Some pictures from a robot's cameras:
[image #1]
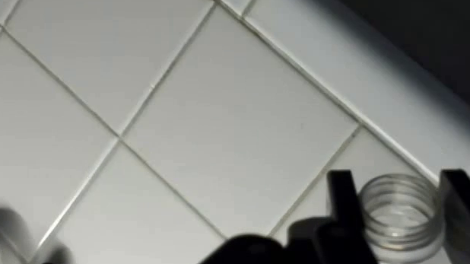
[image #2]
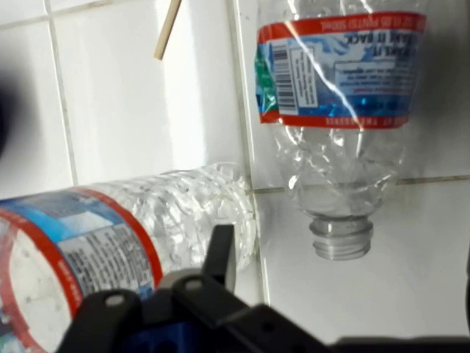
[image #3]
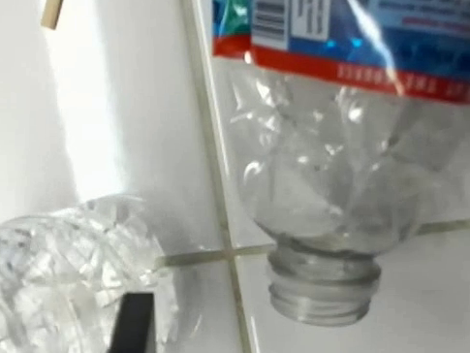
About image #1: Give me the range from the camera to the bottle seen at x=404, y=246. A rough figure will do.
15cm
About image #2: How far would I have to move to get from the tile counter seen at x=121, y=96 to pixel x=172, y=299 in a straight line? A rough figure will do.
18cm
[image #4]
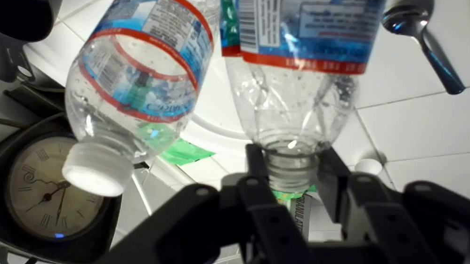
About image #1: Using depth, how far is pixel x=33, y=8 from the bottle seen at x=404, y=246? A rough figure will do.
30cm
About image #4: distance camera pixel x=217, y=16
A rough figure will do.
21cm
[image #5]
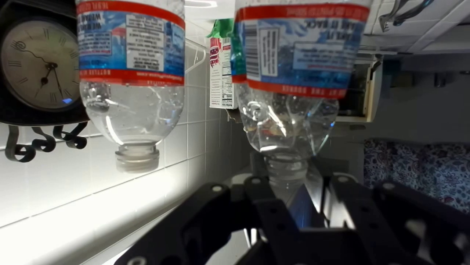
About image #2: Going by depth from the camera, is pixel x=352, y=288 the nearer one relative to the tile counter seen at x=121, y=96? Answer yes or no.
yes
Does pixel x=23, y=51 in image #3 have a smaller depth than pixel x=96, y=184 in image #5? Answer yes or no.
yes
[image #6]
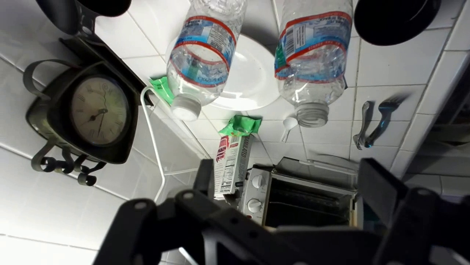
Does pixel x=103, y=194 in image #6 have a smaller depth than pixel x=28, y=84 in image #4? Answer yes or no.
no
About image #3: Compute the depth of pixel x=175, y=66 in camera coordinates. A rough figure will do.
21cm
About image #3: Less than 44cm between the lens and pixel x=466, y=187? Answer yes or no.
yes
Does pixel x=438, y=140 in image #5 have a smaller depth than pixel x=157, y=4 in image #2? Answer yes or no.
no
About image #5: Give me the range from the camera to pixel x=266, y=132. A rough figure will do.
15cm
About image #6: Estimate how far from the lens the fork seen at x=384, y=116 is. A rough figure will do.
51cm
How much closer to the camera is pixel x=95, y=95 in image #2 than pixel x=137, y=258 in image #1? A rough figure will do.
8cm
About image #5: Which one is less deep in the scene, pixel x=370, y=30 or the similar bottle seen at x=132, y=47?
the similar bottle seen at x=132, y=47
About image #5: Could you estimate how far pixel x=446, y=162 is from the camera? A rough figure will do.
121cm
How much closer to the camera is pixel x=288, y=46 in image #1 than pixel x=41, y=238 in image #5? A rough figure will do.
14cm
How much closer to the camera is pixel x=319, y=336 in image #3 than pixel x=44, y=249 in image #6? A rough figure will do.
25cm
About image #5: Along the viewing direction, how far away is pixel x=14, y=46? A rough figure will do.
36cm
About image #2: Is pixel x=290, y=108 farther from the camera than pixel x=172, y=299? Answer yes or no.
yes
